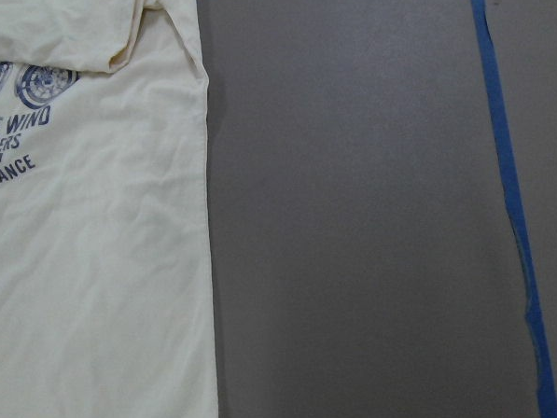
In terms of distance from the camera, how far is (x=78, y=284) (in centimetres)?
27.7

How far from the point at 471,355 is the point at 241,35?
265 millimetres

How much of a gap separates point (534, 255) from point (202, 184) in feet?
0.688

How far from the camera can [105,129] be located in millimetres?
310

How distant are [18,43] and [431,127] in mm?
322

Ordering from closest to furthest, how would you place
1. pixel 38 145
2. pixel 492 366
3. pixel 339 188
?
pixel 492 366 < pixel 339 188 < pixel 38 145

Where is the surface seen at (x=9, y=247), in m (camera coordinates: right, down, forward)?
(-0.181, 0.026, 0.290)

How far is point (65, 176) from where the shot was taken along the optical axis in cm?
30.2

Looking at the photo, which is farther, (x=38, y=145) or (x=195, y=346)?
(x=38, y=145)

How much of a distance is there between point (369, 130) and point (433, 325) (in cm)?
13.0

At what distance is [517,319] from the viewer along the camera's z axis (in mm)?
244

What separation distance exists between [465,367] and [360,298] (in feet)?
0.222

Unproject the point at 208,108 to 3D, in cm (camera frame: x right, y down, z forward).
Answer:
(-5.0, -7.2, 30.9)

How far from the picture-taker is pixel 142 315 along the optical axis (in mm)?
266

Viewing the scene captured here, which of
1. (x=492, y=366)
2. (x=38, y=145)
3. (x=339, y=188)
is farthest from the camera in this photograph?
(x=38, y=145)

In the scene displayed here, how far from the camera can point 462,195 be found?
26.9 cm

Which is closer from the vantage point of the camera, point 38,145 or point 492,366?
point 492,366

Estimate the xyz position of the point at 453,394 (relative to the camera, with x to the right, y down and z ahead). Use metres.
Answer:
(0.096, 0.102, 0.236)

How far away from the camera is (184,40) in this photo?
32.1cm

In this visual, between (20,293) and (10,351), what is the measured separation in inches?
1.41

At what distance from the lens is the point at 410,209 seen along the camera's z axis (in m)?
0.270

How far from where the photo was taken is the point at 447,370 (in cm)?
24.0

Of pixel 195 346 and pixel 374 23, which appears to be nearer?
pixel 195 346
